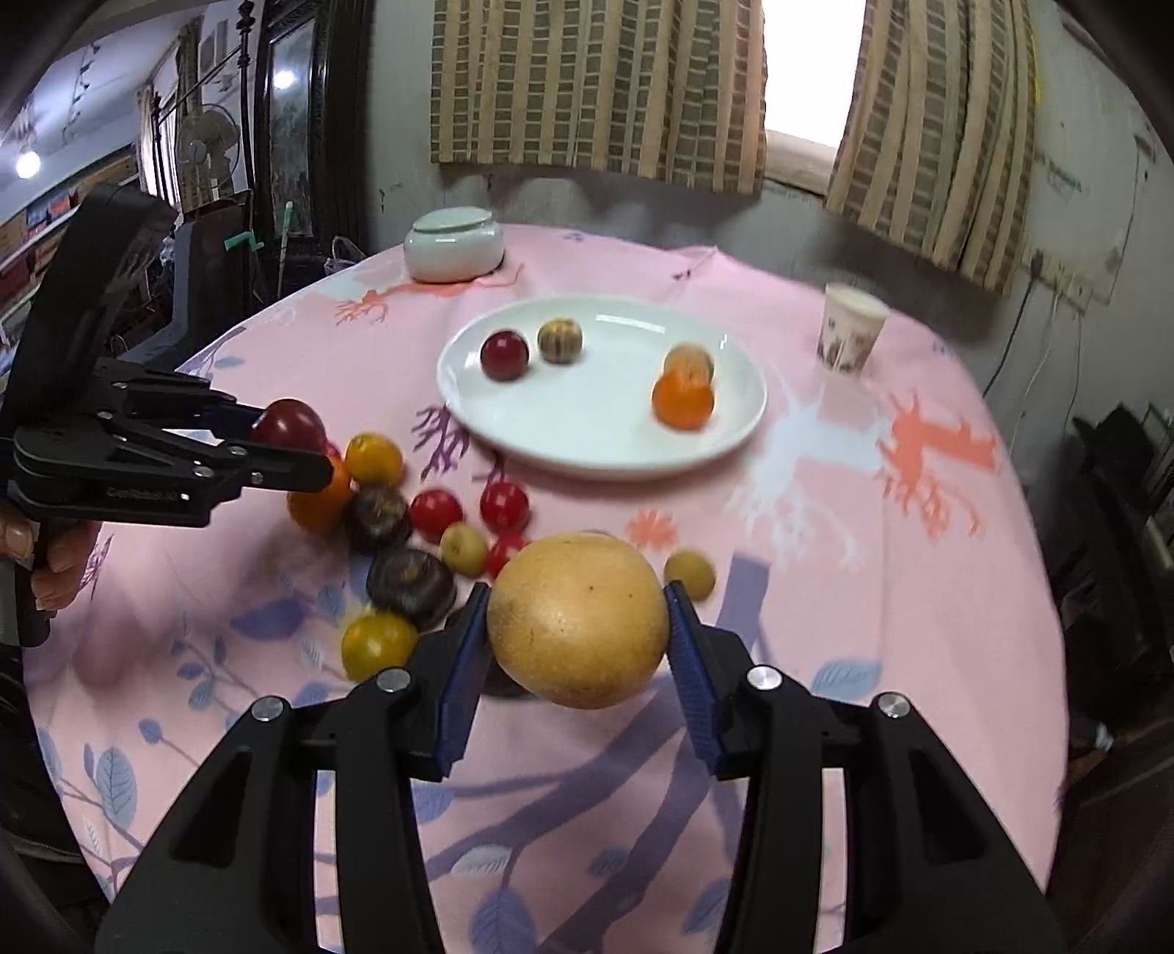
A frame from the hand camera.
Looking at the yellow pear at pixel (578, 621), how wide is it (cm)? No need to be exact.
4 centimeters
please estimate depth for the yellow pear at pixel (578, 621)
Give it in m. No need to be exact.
0.09 meters
